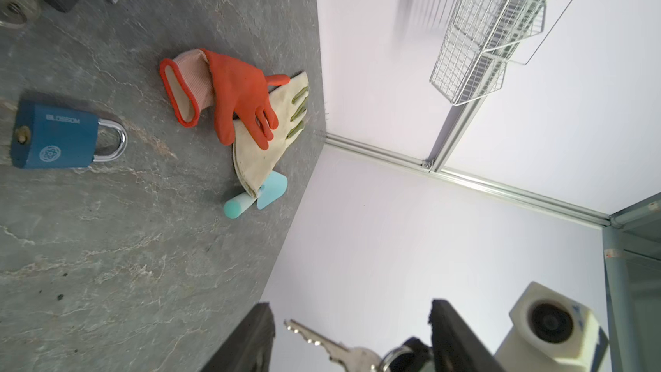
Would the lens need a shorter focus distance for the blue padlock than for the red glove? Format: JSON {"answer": "yes"}
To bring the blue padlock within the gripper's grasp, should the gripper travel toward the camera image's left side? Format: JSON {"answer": "yes"}
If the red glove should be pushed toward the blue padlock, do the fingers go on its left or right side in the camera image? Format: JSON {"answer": "right"}
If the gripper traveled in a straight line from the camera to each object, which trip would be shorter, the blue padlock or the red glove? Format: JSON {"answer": "the blue padlock"}
